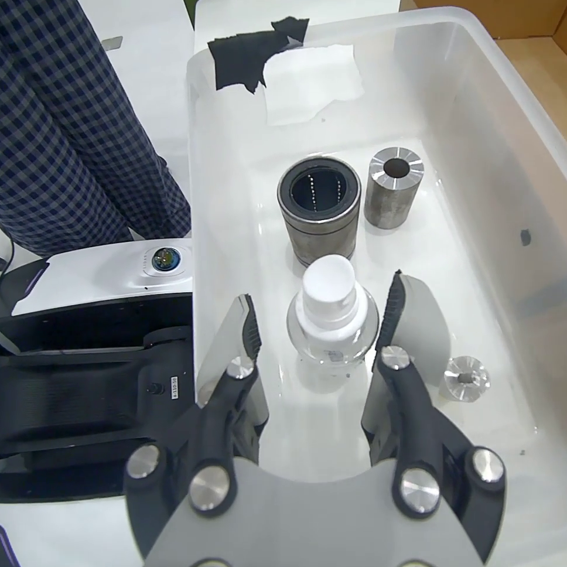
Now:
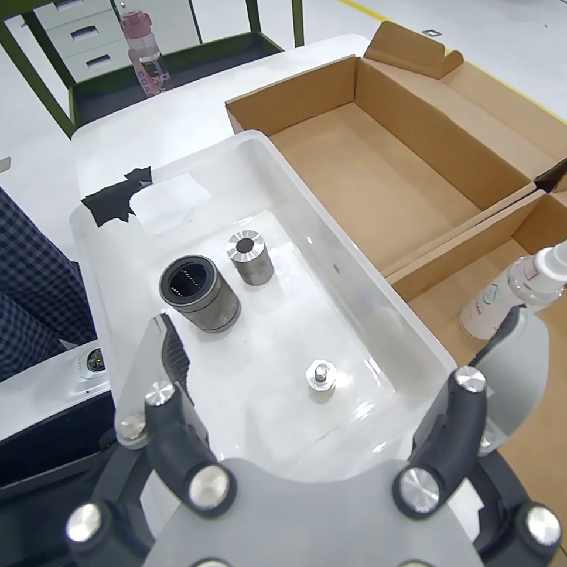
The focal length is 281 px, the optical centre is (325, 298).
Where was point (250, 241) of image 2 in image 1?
[405, 164]
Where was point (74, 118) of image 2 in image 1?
out of view
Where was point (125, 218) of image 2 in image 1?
[251, 88]
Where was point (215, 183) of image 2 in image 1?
[375, 75]
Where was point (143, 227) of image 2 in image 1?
[267, 110]
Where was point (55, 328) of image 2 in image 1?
[129, 217]
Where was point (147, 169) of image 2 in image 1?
[303, 22]
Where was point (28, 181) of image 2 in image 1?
[136, 65]
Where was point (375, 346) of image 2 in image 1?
[526, 361]
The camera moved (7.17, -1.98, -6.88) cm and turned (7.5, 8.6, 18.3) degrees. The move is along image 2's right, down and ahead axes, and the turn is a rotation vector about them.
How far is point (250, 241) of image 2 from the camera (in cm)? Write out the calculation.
Same point in image 1: (405, 164)
Lens distortion: small
Corrected for the turn = (405, 164) rotated by (-7.5, -8.6, -18.3) degrees = (322, 198)
Shift in x = 322 − 250 = 72 px
Pixels from centre = 322 − 325 = -3 px
Depth = (focal length × move right − pixels from centre × move ahead) / shift = (281 × 7.17 − (-3) × (-6.88)) / 72 = (2014.77 − 20.64) / 72 = 1994.13 / 72 = 27.7 cm
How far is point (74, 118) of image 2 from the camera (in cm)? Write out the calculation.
Same point in image 1: out of view, so can't triangulate
Estimated depth ≈ 70.5 cm
